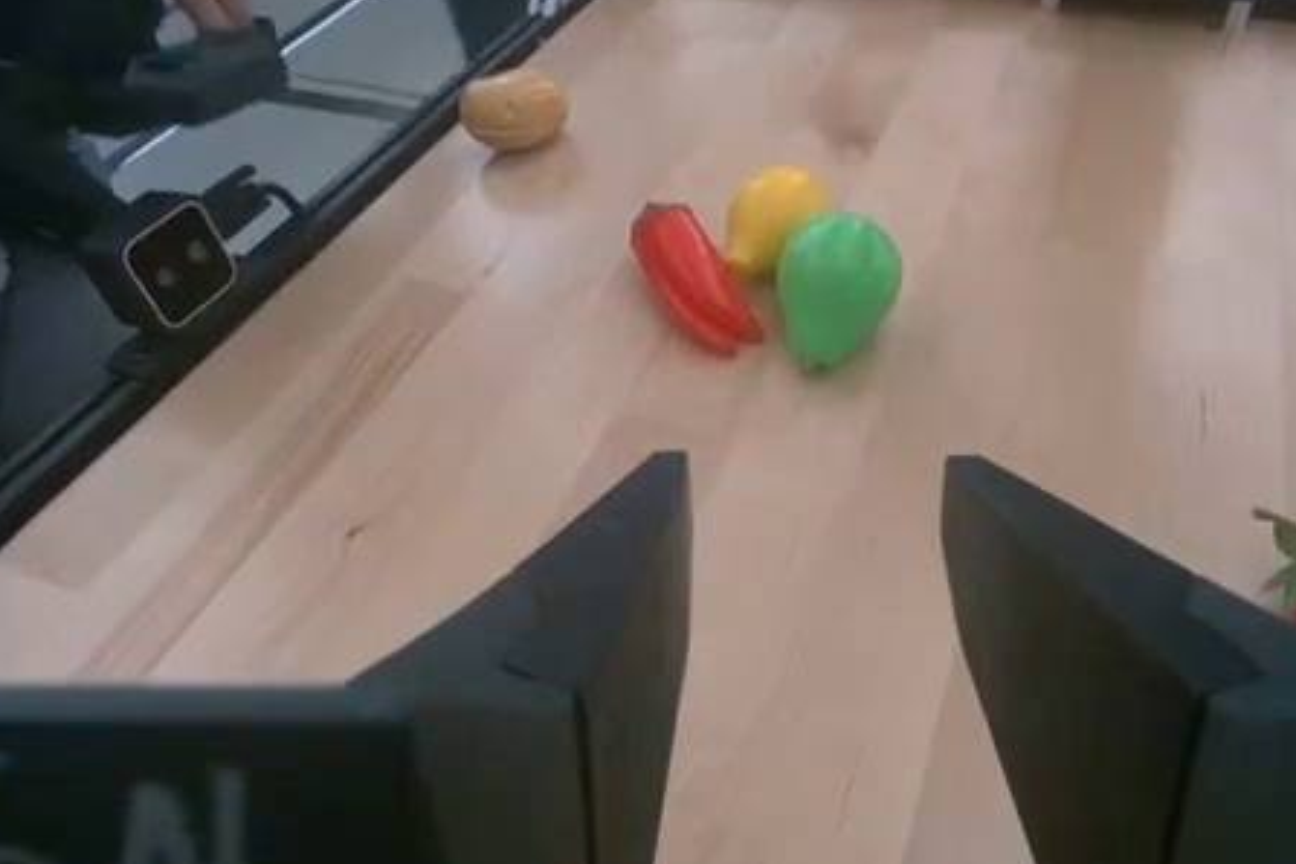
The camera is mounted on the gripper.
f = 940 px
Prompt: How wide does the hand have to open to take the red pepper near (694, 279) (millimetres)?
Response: 32 millimetres

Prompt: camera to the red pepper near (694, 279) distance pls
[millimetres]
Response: 392 millimetres

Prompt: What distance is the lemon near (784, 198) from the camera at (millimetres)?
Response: 398 millimetres

